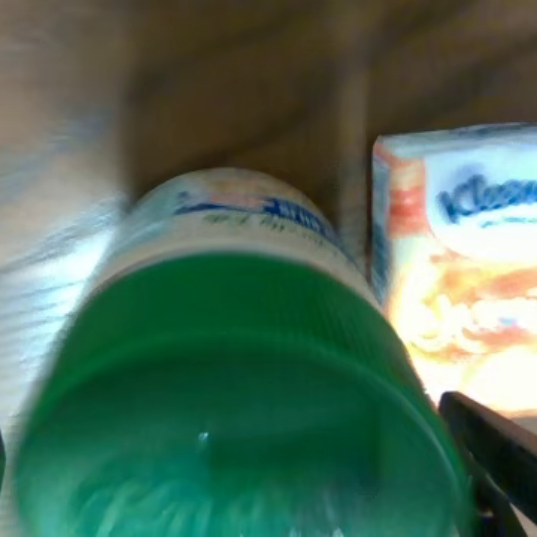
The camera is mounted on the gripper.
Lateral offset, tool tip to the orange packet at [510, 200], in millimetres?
Approximately 70 millimetres to the right.

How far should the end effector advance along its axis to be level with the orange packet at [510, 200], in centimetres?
Around 3.5 centimetres forward.

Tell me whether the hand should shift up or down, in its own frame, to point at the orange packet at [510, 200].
It's up.

